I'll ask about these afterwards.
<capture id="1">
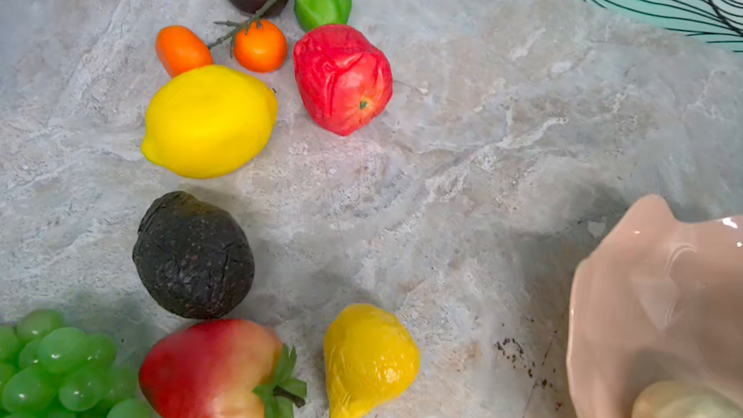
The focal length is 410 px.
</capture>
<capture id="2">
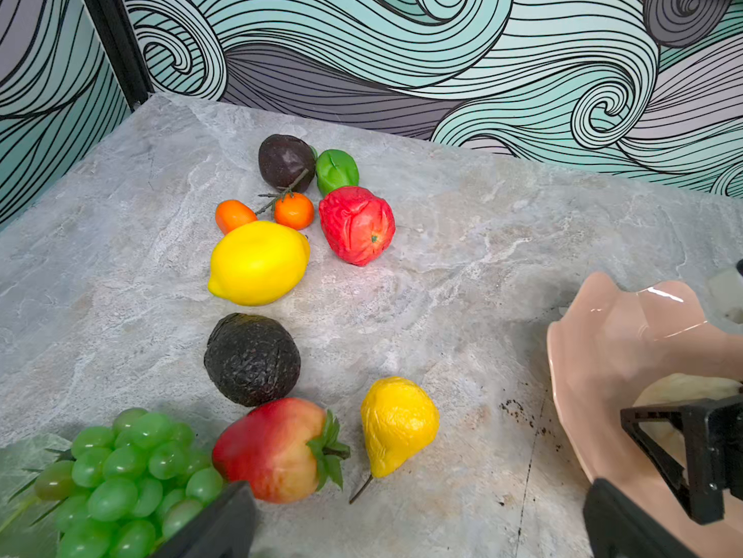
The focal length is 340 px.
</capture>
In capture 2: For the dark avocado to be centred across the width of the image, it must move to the right.
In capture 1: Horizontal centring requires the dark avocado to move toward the right.
